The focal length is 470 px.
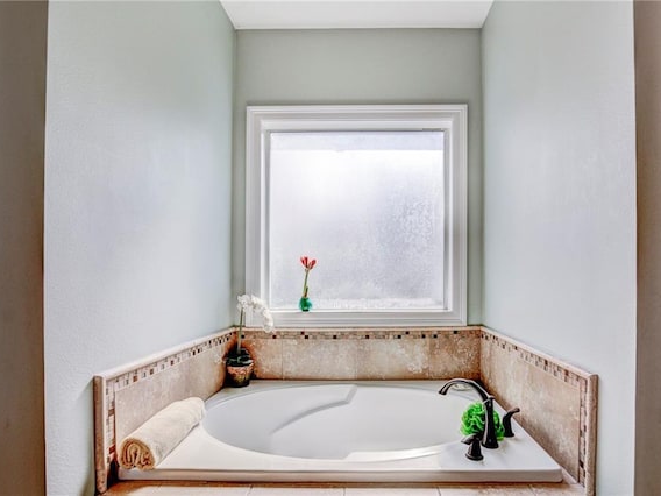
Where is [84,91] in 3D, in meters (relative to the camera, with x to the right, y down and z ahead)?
(-0.65, -0.41, 1.25)

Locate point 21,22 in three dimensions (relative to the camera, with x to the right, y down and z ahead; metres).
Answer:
(-0.69, -0.51, 1.07)

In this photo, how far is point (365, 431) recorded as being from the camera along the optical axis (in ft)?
7.47

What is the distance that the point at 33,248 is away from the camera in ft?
3.57

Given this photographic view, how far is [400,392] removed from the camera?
7.56ft

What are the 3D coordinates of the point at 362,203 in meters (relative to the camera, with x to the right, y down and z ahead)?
(0.18, -0.25, 2.58)

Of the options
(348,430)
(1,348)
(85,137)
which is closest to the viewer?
(1,348)

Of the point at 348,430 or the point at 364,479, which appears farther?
the point at 348,430

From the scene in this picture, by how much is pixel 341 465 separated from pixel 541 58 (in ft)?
5.07

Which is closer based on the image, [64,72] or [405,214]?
[64,72]

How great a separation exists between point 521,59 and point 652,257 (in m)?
1.12

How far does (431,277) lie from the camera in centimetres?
254

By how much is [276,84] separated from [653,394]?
215 cm

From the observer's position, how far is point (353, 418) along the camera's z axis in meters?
2.27

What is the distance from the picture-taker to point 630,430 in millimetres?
1119

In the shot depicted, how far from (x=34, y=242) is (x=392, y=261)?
178cm

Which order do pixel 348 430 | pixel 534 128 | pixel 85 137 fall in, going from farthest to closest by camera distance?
1. pixel 348 430
2. pixel 534 128
3. pixel 85 137

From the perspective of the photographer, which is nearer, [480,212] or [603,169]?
[603,169]

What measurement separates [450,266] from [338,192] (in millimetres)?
723

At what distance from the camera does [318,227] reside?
2.58m

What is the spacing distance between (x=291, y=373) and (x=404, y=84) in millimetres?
1626

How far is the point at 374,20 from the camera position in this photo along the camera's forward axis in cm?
242

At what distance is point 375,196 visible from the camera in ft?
8.45
